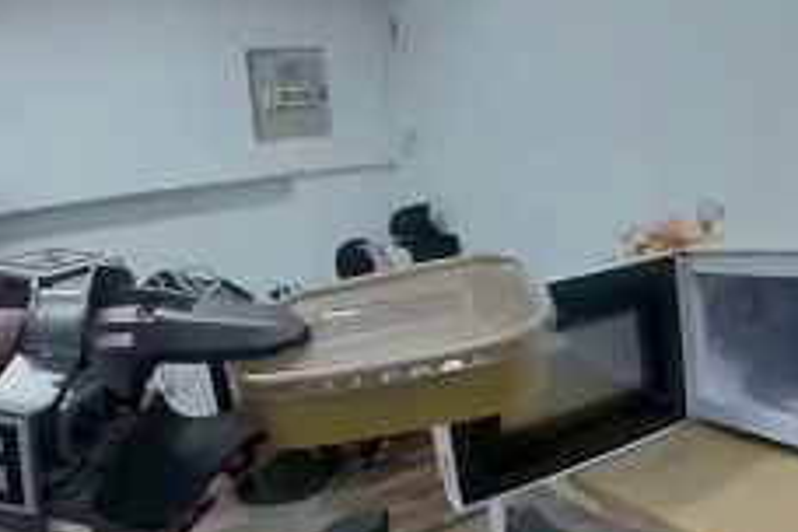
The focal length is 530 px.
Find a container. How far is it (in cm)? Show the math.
Pixel: (348, 390)
Opposite edges: (232, 386), (548, 322)
Size in pixels = √((548 - 232)² + (386 - 322)²) = 322 px
Real size ≈ 13.8 cm
Distance = focal length · real size / size in pixels = 530 · 13.8 / 322 = 22.7 cm
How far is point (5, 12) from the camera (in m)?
2.023
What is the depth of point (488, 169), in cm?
233.3
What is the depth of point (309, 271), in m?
2.759
